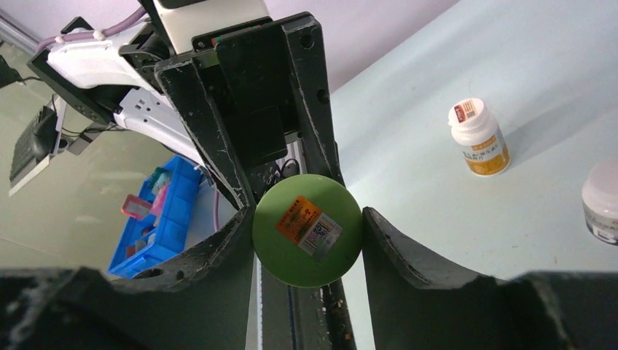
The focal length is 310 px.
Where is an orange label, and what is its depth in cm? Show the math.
Location: (299, 218)
Endpoints: (285, 236), (311, 203)
Apparent size = sqrt((311 - 285)^2 + (236 - 203)^2) = 42 px
Real size ≈ 1.8 cm
Distance = focal length * real size / apparent size = 310 * 1.8 / 42 = 13.3 cm
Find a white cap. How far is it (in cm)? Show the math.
Location: (599, 191)
Endpoints: (600, 162), (600, 214)
Apparent size = 214 - 162 = 52 px
Real size ≈ 4.3 cm
Distance = focal length * real size / apparent size = 310 * 4.3 / 52 = 25.6 cm
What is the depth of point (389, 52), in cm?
71.5
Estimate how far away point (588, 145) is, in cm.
35.4
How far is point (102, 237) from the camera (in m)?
1.465
